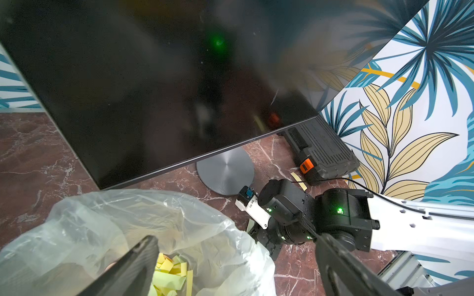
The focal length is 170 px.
Looking down the gripper's axis, the fingertips are behind the pale green sticky note near (168, 281) by 10.2 cm.
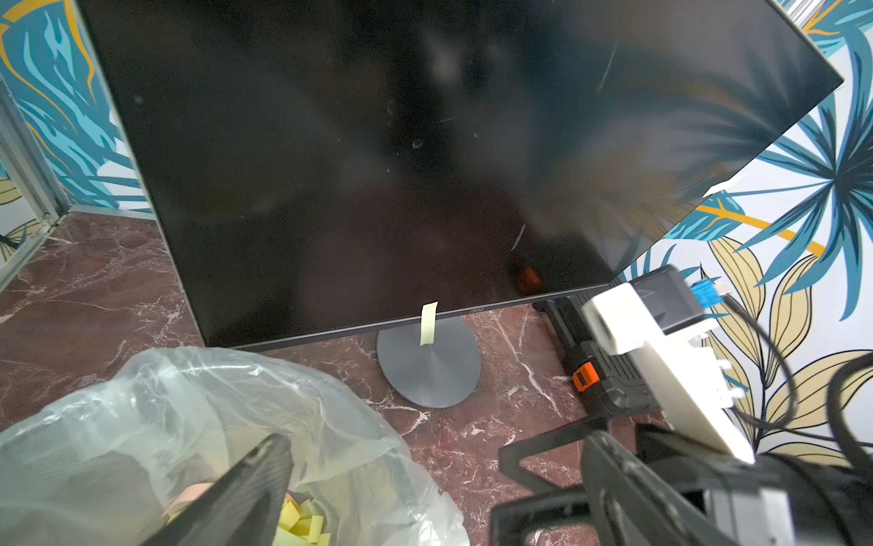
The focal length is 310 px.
Looking down the gripper's axis, the fingertips are behind the pale yellow sticky note near (428, 310) by 25.1 cm.
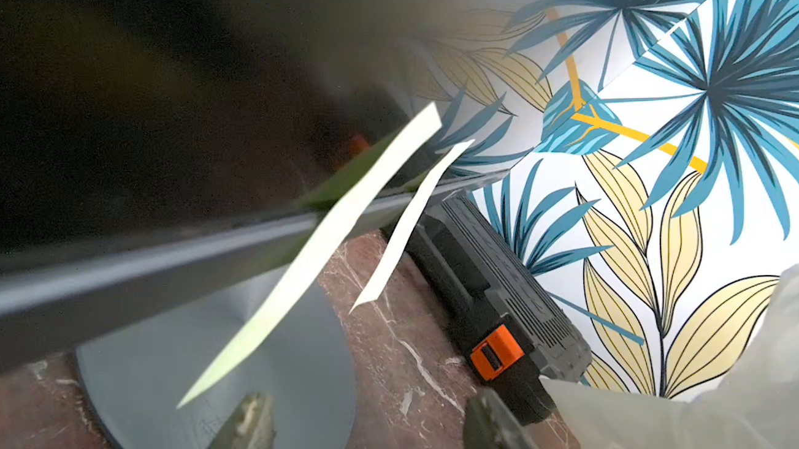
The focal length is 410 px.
Looking down the gripper's axis, the fingertips are behind the pale yellow sticky note near (333, 229) by 0.8 cm.
